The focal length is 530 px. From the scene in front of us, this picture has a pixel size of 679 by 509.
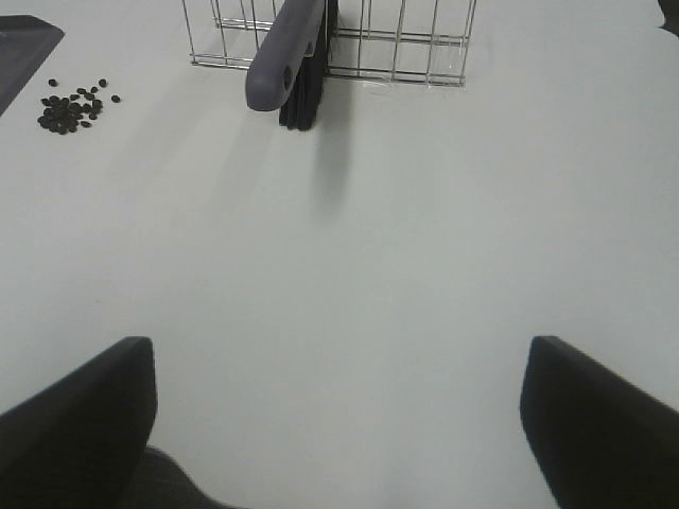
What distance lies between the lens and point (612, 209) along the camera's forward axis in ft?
1.519

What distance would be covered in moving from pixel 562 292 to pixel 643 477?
1.159ft

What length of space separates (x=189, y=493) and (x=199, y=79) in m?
0.418

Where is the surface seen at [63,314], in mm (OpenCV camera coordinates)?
(-204, 58, 396)

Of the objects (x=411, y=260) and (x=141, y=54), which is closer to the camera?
(x=411, y=260)

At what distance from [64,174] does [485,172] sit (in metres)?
0.384

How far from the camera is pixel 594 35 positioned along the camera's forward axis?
633 mm

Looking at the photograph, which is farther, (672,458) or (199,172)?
(199,172)

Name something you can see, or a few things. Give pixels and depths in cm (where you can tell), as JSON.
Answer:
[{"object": "wire rack", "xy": [398, 44]}, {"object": "brush", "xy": [289, 58], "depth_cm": 36.9}]

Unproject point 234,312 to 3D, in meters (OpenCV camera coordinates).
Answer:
(-0.078, 0.057, 0.397)

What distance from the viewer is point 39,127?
524 millimetres

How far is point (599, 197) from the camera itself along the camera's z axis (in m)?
0.471

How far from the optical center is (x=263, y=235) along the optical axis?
0.443 metres

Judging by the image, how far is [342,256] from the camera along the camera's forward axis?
430 millimetres

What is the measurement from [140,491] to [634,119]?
54.0 cm

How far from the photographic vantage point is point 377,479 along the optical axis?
1.069ft

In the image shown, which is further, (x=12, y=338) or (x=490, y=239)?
(x=490, y=239)

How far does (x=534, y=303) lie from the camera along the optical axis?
0.403 metres
